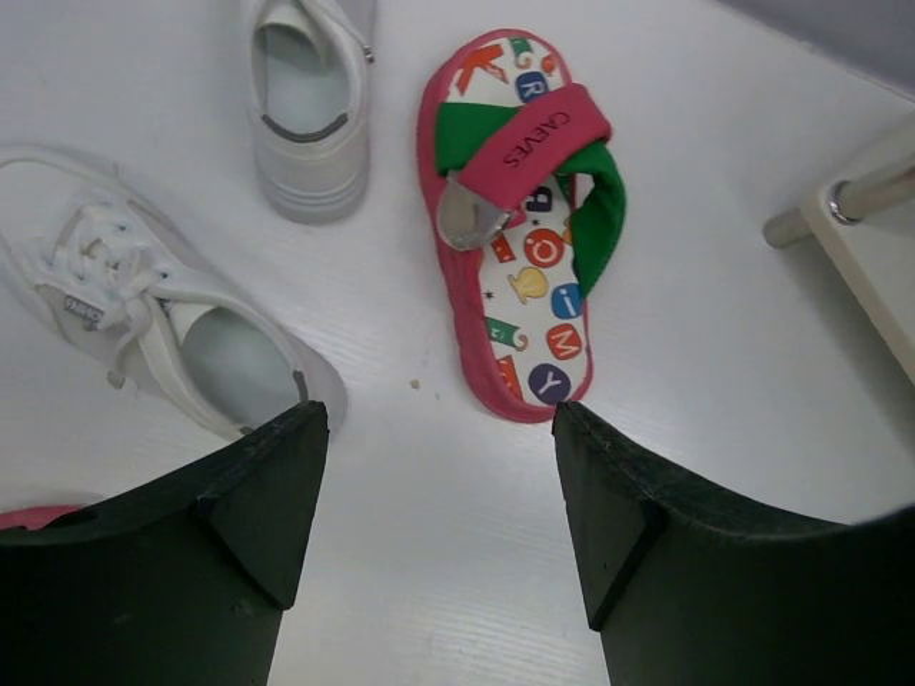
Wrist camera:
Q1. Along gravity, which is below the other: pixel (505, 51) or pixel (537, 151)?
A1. pixel (505, 51)

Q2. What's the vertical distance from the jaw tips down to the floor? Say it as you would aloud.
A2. twenty-two centimetres

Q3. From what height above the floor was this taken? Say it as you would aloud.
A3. thirty-seven centimetres

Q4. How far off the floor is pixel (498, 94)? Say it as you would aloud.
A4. three centimetres

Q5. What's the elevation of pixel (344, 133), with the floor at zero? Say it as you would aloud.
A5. seven centimetres

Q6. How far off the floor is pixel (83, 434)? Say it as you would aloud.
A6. zero centimetres

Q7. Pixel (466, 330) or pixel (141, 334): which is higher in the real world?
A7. pixel (141, 334)

